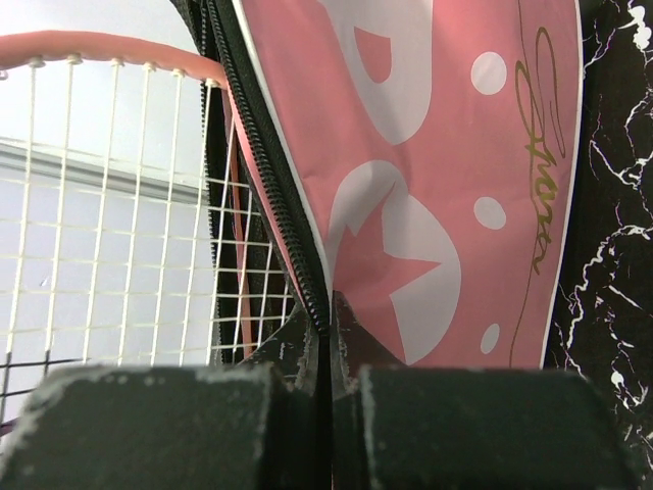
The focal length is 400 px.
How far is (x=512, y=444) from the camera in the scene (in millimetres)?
30

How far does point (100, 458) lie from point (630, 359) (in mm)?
255

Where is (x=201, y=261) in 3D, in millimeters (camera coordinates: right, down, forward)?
(-257, 25, 795)

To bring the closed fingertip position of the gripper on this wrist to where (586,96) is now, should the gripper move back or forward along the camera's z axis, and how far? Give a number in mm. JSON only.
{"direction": "forward", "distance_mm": 99}

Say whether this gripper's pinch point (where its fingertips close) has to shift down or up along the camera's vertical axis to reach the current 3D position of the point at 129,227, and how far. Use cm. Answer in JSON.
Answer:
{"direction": "up", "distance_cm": 6.0}

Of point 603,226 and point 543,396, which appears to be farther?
point 603,226

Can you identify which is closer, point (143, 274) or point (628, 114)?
point (628, 114)

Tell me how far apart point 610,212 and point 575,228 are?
0.02m

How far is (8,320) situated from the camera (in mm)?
613

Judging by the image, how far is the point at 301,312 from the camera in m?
0.12

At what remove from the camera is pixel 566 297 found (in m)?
0.24

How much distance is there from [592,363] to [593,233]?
75 mm

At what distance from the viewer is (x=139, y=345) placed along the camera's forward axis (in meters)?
0.71

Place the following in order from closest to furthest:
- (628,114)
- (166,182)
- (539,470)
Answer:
(539,470) → (628,114) → (166,182)

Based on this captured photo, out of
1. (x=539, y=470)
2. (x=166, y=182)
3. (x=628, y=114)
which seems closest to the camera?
(x=539, y=470)

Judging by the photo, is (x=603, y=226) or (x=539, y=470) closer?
(x=539, y=470)

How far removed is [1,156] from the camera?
619mm

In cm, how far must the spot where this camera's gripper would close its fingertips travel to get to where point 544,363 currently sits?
17.3

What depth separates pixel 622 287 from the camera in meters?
0.22

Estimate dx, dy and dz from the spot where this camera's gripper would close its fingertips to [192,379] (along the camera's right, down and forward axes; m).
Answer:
(-0.010, -0.008, -0.115)

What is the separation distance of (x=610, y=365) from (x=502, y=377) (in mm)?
235

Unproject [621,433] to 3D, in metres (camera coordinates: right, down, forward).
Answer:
(0.153, 0.097, 0.208)

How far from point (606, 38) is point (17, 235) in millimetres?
780

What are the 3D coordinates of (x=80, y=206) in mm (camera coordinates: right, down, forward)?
(-432, -74, 683)

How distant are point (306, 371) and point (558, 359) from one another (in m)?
0.22

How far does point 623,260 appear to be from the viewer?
0.22 metres

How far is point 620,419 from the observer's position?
0.21 m
